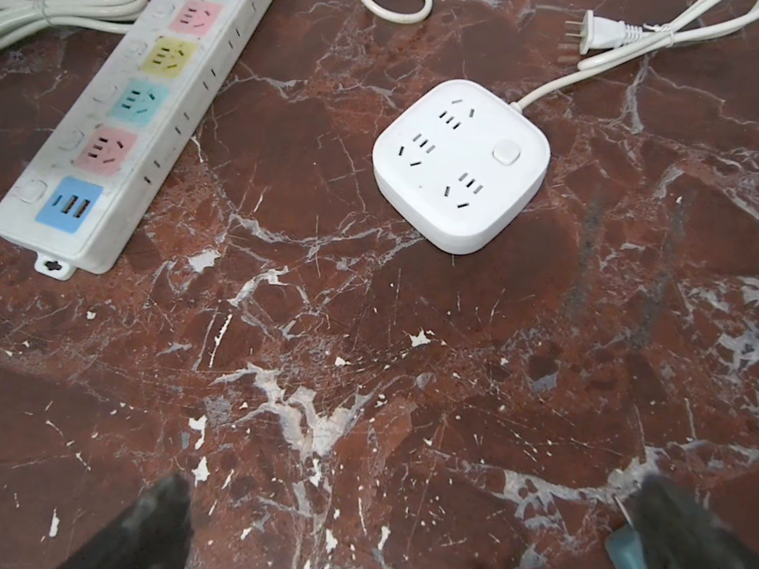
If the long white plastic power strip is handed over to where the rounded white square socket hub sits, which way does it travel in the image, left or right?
right
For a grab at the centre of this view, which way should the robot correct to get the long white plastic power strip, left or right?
left
